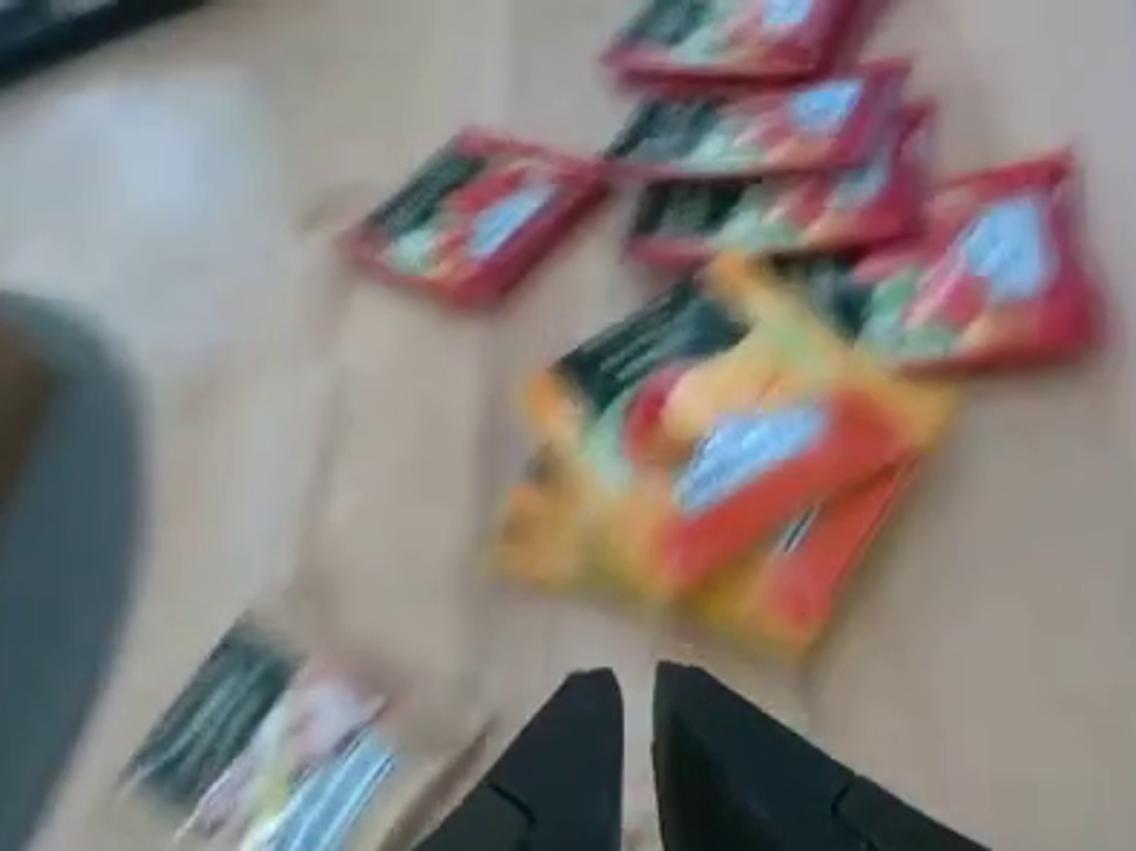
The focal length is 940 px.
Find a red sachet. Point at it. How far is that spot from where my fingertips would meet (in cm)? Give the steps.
Where the fingertips would meet: at (626, 692), depth ≈ 11.0 cm
Red sachet: at (504, 196), depth ≈ 28.3 cm
Ahead = object depth − fingertip depth = 28.3 − 11.0 = 17.3 cm
Right of the fingertips ≈ -2.1 cm
Down from the fingertips ≈ -12.0 cm
Straight-line distance = √(ahead² + right² + down²) = √(17.3² + (-2.1)² + (-12.0)²) = 21.2 cm
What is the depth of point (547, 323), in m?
0.255
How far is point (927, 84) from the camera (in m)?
0.254
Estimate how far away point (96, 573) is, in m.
0.264
